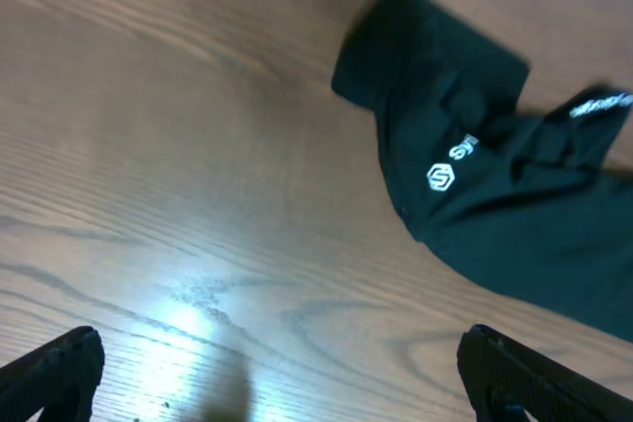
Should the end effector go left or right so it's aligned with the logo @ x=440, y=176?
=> My answer: right.
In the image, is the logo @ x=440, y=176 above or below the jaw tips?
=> In the image, the logo @ x=440, y=176 is above the jaw tips.
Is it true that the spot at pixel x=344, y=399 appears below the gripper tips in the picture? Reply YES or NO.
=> YES.
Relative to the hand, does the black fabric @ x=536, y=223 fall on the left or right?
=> The black fabric @ x=536, y=223? right.
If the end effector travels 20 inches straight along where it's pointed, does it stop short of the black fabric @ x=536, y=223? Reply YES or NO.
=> NO
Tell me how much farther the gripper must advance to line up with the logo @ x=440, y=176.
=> I'd say 0.254 metres.
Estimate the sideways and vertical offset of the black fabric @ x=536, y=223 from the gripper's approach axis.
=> Move the gripper 0.256 metres to the right and 0.107 metres down.
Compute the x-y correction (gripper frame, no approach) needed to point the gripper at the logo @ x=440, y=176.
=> Aligning the claw with the logo @ x=440, y=176 in the gripper's own frame takes 0.143 metres to the right and 0.051 metres down.
